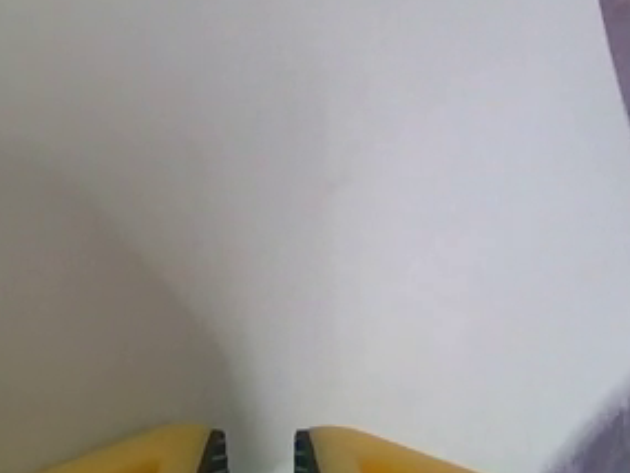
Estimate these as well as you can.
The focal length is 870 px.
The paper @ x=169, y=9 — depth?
The paper @ x=169, y=9 sits about 8 cm away.
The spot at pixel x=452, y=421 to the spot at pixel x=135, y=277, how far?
The distance is about 6 cm.
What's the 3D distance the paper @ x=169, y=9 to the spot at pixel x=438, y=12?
The distance is about 4 cm.
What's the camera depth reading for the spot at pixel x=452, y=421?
About 13 cm.
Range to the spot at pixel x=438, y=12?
10 cm or so.
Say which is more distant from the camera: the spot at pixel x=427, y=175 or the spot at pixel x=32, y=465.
The spot at pixel x=427, y=175 is deeper.
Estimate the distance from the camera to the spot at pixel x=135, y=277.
It's about 8 cm away.
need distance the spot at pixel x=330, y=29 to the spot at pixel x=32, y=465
It comes to 5 cm.
